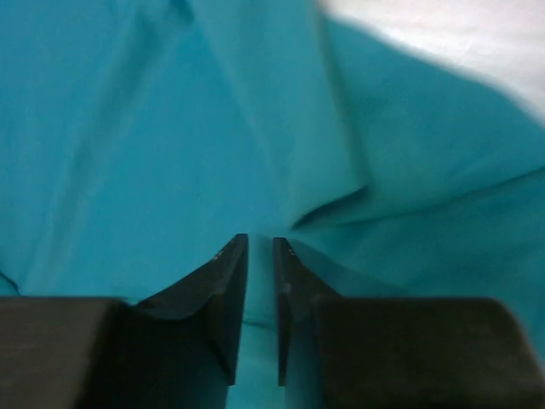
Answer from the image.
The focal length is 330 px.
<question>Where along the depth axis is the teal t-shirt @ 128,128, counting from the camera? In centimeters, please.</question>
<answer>19.4cm</answer>
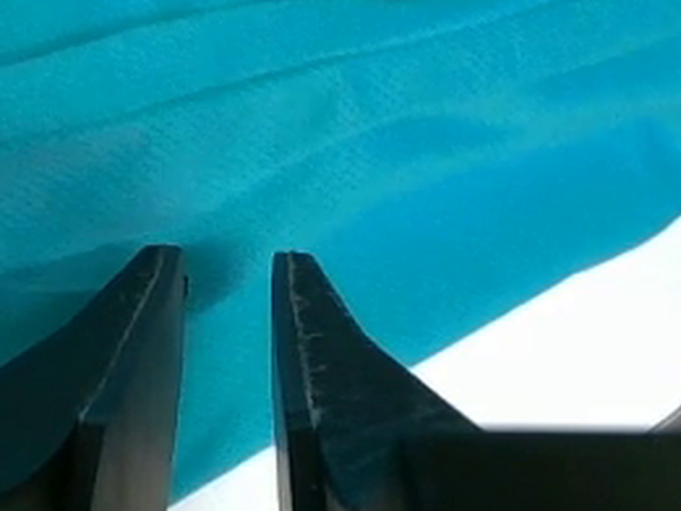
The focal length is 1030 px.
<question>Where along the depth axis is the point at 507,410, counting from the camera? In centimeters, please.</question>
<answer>25.7cm</answer>
